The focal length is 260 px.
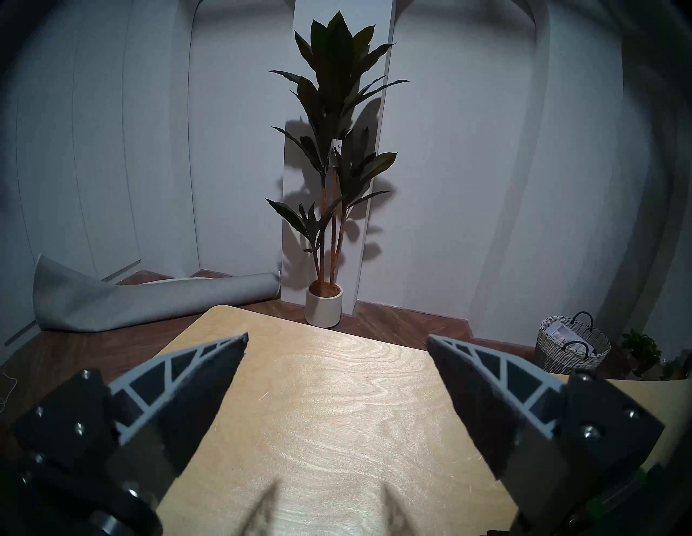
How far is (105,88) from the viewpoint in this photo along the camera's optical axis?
1.264 m

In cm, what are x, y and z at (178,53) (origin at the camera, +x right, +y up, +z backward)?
(-100.8, 132.8, -134.3)

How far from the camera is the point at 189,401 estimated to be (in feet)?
0.232

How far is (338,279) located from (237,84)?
4.487 ft

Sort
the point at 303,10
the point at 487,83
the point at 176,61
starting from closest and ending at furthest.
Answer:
the point at 303,10, the point at 487,83, the point at 176,61

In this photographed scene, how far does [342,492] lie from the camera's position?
0.194 metres

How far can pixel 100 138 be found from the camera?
4.459 feet

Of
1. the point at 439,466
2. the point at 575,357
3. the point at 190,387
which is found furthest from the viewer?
the point at 575,357

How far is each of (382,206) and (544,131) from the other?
0.949m

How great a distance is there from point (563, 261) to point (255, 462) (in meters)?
1.767

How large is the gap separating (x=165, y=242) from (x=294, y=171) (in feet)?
3.793

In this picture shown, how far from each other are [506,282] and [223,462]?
5.421 ft

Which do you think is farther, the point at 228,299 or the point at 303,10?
the point at 228,299

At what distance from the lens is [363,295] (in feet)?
6.174

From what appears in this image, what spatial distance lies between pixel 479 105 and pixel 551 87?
386 mm

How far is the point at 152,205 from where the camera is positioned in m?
1.717

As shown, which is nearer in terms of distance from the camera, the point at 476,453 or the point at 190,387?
the point at 190,387

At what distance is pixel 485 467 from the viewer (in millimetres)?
216

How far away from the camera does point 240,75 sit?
1456 mm

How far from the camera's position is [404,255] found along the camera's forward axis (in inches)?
67.29

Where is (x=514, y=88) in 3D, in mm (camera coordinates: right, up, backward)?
(939, 962, -1213)

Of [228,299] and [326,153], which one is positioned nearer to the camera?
[326,153]

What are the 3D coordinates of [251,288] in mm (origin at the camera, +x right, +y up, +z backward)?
(-565, -141, -1652)
